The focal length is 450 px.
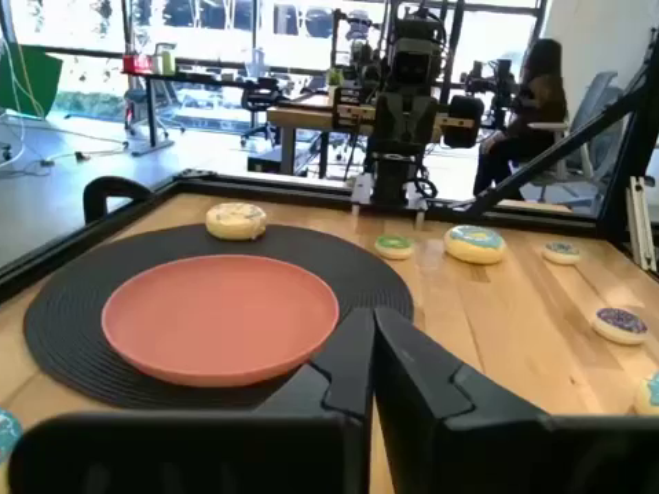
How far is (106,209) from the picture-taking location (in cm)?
67.9

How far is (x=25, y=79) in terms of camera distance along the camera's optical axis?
412.5 centimetres

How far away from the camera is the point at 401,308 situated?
0.47m

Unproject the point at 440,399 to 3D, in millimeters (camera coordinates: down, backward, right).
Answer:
(22, -62, 16)

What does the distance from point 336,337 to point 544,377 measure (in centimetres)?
36.1

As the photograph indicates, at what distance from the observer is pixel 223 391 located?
0.33 meters

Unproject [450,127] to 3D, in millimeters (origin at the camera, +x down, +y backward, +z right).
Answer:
(-151, -563, 153)

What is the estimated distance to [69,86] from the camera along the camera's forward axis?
4.51 meters

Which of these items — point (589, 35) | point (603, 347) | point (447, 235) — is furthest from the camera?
point (589, 35)

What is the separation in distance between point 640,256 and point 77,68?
512.9 cm

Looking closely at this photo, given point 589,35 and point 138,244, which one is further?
point 589,35

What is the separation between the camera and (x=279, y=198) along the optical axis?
77.3 cm

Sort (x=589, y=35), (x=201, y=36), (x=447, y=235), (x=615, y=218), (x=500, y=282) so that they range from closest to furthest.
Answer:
(x=500, y=282) → (x=447, y=235) → (x=615, y=218) → (x=589, y=35) → (x=201, y=36)

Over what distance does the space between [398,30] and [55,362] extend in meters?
0.53

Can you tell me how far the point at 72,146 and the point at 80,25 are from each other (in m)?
1.15

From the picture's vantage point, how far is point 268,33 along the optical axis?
13.325 feet

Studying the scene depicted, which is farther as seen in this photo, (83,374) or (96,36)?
(96,36)

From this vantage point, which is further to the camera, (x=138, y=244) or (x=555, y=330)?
(x=138, y=244)

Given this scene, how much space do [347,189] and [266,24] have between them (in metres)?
3.78

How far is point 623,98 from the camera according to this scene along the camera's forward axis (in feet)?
2.12

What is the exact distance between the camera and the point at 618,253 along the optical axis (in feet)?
2.21

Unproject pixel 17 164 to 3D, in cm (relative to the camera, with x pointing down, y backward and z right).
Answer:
(-71.2, -384.5, -269.4)

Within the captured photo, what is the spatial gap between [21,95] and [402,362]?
17.020 ft
